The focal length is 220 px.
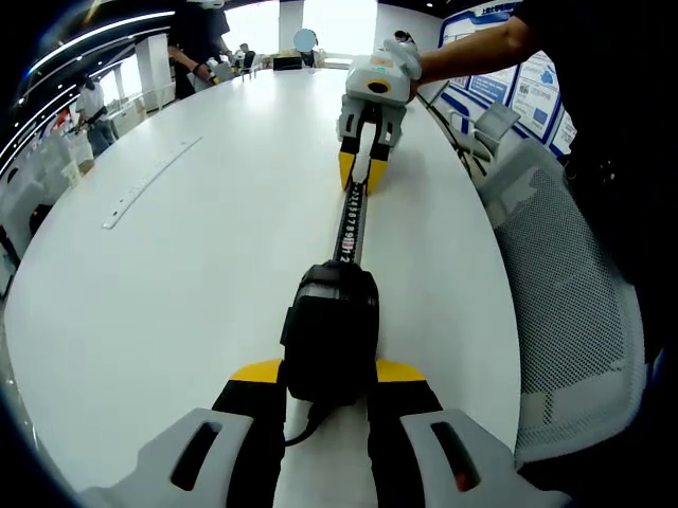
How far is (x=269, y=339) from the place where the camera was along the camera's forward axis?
6.69 inches

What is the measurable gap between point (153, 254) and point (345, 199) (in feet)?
0.816

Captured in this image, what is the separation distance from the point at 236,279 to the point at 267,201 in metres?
0.114

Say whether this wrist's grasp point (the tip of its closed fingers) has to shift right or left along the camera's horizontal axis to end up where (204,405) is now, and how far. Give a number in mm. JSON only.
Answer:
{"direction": "left", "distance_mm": 107}

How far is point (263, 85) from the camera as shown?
2.570 ft

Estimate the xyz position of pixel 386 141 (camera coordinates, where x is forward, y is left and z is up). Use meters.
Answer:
(0.257, -0.067, 0.152)

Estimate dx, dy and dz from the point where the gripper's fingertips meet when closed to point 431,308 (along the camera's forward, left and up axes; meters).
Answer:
(0.085, -0.091, 0.010)

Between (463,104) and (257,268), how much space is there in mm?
3598

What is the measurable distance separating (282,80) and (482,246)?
3.790 ft

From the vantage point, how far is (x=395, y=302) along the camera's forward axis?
0.201 metres

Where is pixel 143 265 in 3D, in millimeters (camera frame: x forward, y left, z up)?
(195, 227, -8)

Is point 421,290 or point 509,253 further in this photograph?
point 509,253

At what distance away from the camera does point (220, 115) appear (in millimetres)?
489

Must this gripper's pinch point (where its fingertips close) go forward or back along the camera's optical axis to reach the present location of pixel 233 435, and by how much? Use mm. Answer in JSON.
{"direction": "back", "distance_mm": 68}

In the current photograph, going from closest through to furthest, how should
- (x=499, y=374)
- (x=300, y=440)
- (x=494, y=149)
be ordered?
1. (x=300, y=440)
2. (x=499, y=374)
3. (x=494, y=149)

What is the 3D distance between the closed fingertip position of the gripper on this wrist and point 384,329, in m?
0.079

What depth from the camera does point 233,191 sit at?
10.87 inches

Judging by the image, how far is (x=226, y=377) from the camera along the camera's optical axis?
0.478 ft

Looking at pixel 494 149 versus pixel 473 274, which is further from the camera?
pixel 494 149

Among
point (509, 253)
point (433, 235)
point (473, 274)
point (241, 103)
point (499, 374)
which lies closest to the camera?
point (499, 374)

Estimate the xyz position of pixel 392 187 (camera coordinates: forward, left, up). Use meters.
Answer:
(0.305, -0.084, 0.102)

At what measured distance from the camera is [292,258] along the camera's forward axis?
21.9 cm

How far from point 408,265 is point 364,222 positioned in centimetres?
6.9

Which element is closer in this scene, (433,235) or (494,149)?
(433,235)

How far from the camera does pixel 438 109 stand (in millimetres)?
2911

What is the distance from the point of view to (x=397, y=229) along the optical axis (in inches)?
10.07

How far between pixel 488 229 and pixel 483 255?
64 mm
